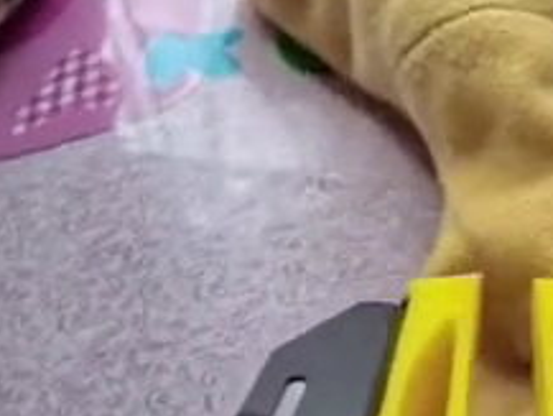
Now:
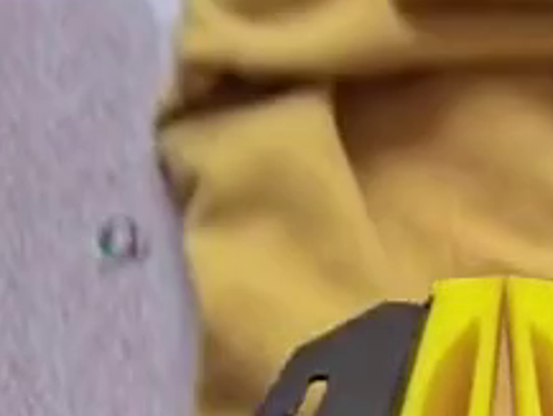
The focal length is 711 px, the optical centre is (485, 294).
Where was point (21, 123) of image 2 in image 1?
[13, 378]
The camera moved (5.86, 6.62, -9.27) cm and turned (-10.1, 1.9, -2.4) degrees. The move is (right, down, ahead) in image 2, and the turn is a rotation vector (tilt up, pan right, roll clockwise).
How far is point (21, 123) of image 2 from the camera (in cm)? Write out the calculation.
Same point in image 1: (13, 378)
Lens distortion: too large to triangulate
Depth by eye ≈ 29.2 cm
